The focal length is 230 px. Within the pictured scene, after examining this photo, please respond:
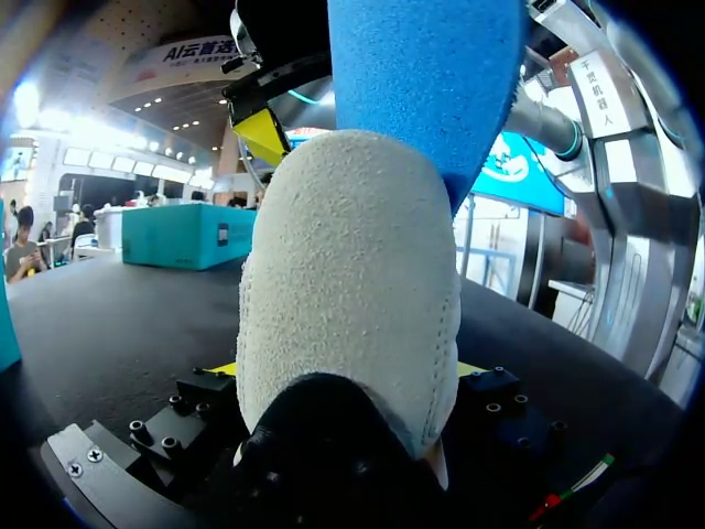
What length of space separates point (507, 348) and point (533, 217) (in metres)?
1.971

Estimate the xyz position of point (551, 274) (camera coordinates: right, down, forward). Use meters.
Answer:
(1.685, 0.042, 1.420)

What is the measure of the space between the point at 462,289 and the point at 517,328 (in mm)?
214

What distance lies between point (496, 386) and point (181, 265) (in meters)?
0.540

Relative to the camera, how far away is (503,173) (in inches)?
50.59

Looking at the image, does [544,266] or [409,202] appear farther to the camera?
[544,266]

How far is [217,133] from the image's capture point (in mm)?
5242

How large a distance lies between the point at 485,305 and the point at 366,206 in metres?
0.381

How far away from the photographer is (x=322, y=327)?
5.3 cm

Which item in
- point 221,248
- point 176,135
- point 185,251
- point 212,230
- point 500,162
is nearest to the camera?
point 185,251

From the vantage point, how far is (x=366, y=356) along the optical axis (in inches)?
2.03

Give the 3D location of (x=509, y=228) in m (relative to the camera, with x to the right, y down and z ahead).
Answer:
(2.368, -0.616, 2.860)

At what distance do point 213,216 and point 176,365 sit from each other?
1.325 ft

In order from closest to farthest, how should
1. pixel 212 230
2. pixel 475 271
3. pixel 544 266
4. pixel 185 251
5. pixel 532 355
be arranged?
pixel 532 355 → pixel 185 251 → pixel 212 230 → pixel 544 266 → pixel 475 271

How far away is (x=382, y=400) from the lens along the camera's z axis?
4.9 cm

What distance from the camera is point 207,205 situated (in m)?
0.413

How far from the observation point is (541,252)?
1.423 meters

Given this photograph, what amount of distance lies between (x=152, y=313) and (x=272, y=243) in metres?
0.260

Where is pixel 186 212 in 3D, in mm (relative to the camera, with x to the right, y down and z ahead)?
(-337, -119, 382)

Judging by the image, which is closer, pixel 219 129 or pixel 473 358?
pixel 473 358

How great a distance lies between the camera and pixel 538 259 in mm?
1458

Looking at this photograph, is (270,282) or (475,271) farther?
(475,271)

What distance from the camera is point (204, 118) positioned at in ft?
15.672
